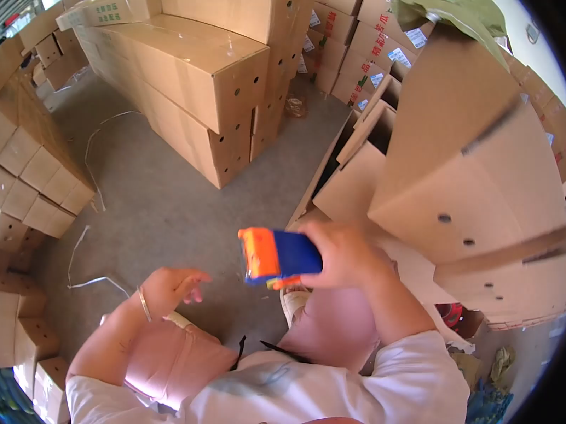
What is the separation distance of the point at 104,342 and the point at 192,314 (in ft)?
1.593

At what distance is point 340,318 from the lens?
0.332 m

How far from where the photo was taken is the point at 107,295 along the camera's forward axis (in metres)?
0.591

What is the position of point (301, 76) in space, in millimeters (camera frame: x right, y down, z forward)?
(126, -758, 1052)

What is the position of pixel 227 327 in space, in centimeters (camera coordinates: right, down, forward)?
(-17.7, 39.9, 65.0)

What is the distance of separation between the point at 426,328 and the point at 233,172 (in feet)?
2.539

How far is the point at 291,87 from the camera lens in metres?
1.039

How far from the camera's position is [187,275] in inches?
11.82

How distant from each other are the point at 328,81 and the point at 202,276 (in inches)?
45.50

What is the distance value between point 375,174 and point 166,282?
0.393 metres

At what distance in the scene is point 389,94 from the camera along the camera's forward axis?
1.704ft

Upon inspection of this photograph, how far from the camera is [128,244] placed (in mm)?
660

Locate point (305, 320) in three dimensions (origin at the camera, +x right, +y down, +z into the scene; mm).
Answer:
(50, 217, 399)

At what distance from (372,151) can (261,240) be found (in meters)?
0.260

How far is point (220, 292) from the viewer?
0.692 metres

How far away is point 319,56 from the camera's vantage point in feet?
3.013

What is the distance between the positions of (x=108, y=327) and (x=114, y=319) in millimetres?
21

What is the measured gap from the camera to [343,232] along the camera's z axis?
0.948ft
